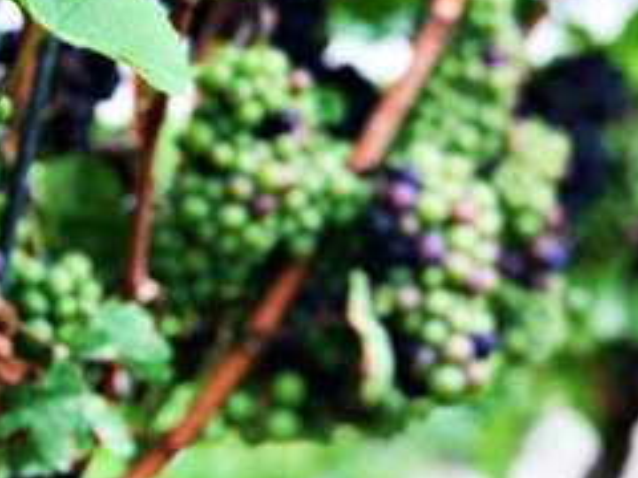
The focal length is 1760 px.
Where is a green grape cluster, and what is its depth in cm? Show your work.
Location: (248, 179)
Edge pixels: (203, 306), (288, 62)
Span in pixels = √((288 − 203)² + (306 − 62)²) = 258 px
Actual span ≈ 14.6 cm
Distance = focal length × actual span / span in pixels = 1760 × 14.6 / 258 = 99.6 cm
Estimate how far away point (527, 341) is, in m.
1.147
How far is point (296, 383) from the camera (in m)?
1.060
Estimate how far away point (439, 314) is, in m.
1.019
